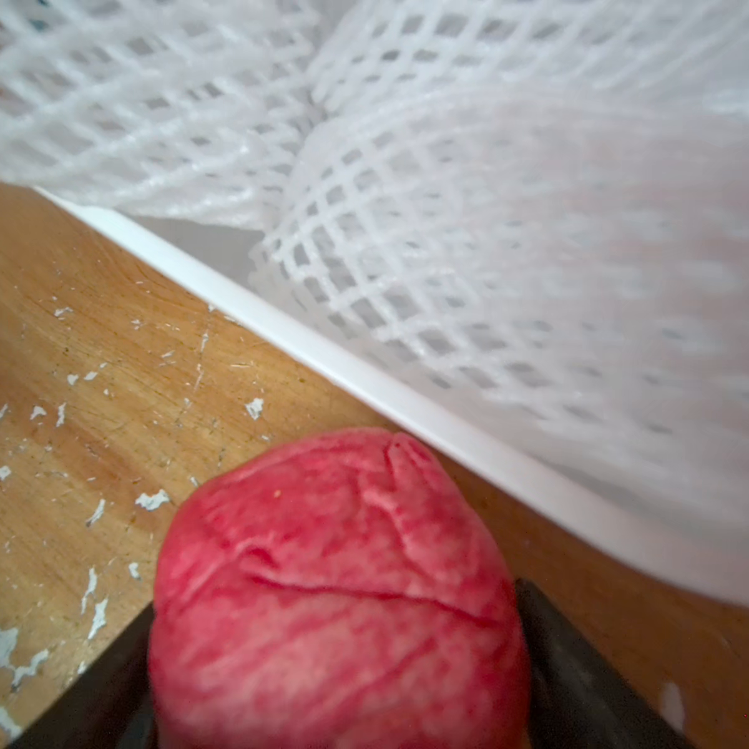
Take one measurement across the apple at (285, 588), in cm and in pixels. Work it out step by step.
True size ≈ 6.2 cm
Edge pixels: (155, 588), (513, 588)
Size in the image = 513 − 155 = 358 px
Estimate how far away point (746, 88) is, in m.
0.092
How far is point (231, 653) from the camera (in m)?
0.062
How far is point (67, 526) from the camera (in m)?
0.146
